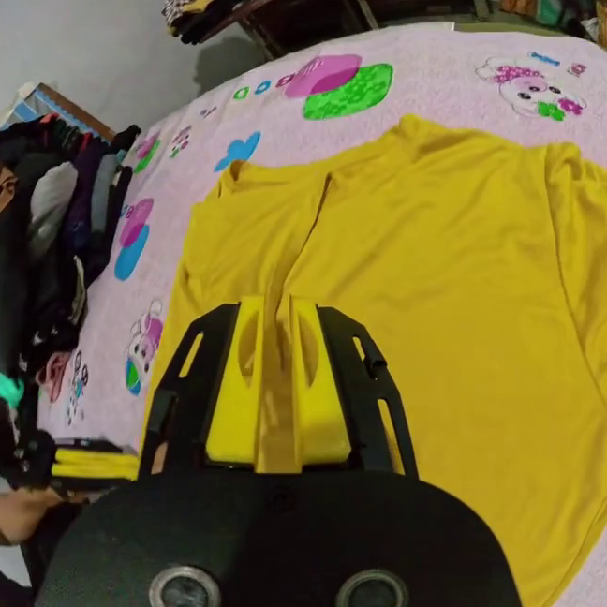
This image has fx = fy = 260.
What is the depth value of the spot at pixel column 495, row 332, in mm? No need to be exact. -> I'd estimate 158 millimeters.
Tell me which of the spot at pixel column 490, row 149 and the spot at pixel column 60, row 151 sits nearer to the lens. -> The spot at pixel column 490, row 149 sits closer.
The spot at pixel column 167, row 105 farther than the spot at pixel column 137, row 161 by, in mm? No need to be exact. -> It's 785 millimeters deeper.
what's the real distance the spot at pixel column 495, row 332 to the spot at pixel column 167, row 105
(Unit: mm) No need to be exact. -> Close to 2380 millimeters.
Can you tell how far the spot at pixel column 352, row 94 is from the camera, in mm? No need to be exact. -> The depth is 299 millimeters.
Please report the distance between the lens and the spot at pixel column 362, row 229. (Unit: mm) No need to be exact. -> The camera is 227 millimeters from the spot at pixel column 362, row 229.
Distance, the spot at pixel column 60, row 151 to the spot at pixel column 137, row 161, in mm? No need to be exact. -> Best guess: 360 millimeters.
